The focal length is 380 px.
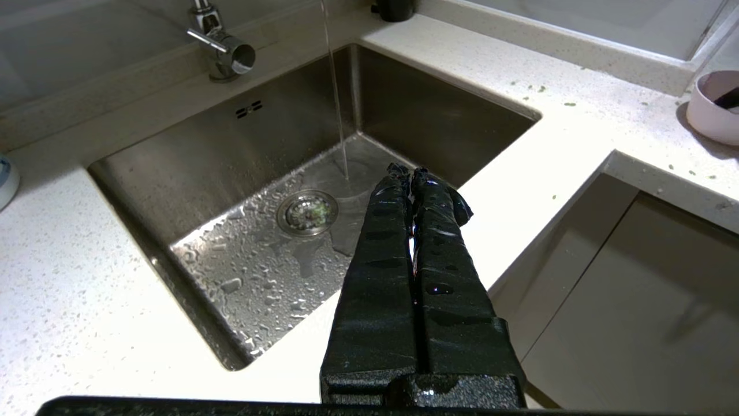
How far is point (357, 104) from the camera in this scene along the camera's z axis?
0.813 metres

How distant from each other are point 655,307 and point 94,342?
0.733 meters

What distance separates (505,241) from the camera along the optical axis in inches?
15.20

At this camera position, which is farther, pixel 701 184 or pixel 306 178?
pixel 306 178

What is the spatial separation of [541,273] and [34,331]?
0.739 metres

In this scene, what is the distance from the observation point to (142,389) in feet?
0.987

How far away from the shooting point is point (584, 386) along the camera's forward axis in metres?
0.823

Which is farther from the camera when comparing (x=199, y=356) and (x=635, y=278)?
(x=635, y=278)

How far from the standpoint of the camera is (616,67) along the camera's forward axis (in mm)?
583

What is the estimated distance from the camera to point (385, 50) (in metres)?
0.696

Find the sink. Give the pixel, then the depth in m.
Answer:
(404,115), 0.740 m

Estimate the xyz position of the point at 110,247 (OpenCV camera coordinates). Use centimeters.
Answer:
(-28.3, 3.5, 40.4)

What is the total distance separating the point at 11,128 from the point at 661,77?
0.927 metres

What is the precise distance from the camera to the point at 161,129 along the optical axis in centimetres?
55.7

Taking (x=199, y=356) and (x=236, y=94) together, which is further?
(x=236, y=94)

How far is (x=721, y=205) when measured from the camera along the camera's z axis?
1.404ft

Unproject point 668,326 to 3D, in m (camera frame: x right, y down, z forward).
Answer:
(0.464, 0.174, 0.584)

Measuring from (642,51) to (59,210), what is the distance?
820 millimetres
